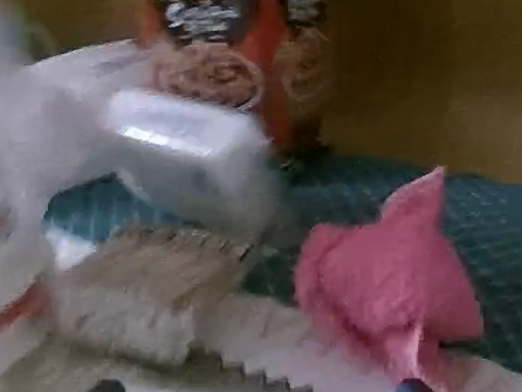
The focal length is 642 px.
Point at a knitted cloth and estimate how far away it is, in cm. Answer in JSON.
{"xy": [146, 295], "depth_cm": 24.1}
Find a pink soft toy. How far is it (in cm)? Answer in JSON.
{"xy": [387, 283], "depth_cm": 20.3}
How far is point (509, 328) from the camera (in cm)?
24.0
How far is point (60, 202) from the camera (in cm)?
37.2
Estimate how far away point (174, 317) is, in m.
0.232
